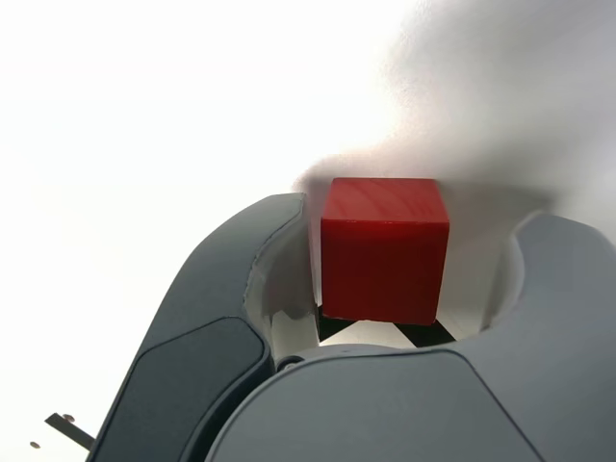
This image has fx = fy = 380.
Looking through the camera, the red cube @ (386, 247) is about 11 cm away.
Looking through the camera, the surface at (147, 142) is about 16 cm away.
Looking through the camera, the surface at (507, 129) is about 13 cm away.
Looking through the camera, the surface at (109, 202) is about 18 cm away.
